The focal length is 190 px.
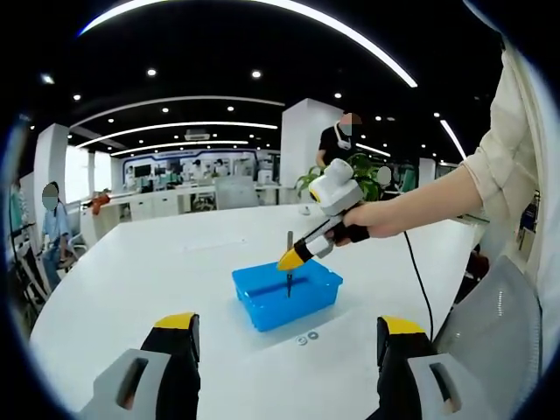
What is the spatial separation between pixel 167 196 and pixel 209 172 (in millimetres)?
2811

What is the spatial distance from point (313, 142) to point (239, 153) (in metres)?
2.643

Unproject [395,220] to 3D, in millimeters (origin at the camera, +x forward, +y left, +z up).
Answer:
(236, -153, 9)

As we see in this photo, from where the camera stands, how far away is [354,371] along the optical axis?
176 mm

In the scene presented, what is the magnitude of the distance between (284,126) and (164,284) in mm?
3878

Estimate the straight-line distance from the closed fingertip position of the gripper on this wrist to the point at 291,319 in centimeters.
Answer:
18.1

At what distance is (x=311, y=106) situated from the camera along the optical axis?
2814mm

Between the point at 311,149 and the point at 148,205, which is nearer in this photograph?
the point at 148,205

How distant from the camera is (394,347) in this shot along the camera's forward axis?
61mm

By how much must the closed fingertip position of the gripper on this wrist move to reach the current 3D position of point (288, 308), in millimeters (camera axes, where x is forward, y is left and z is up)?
(143, 6, -63)

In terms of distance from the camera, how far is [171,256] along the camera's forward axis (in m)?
0.462

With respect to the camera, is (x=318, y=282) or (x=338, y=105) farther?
(x=338, y=105)

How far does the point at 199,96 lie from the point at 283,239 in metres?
3.793

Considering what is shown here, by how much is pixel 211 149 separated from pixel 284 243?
16.641 feet

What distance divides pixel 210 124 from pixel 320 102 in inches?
126.35

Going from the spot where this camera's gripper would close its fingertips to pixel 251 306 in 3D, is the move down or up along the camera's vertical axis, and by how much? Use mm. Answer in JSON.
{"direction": "down", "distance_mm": 53}

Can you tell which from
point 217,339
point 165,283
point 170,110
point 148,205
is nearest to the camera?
point 217,339

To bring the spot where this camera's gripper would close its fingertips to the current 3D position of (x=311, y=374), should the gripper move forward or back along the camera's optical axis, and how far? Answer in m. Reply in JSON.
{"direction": "forward", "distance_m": 0.061}

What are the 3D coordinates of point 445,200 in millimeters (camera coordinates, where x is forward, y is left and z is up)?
(181, -209, 36)

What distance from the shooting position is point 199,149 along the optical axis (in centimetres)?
445.3

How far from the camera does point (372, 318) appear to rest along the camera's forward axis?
272 mm

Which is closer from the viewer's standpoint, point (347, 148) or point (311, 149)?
point (347, 148)

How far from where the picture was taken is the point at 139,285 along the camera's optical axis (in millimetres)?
305

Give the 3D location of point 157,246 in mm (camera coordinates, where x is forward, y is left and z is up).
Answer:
(523, 462, -66)

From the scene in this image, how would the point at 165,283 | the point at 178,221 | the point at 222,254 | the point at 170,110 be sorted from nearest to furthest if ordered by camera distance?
1. the point at 165,283
2. the point at 222,254
3. the point at 178,221
4. the point at 170,110

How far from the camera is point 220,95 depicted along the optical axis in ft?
9.303

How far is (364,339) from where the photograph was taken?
0.229 metres
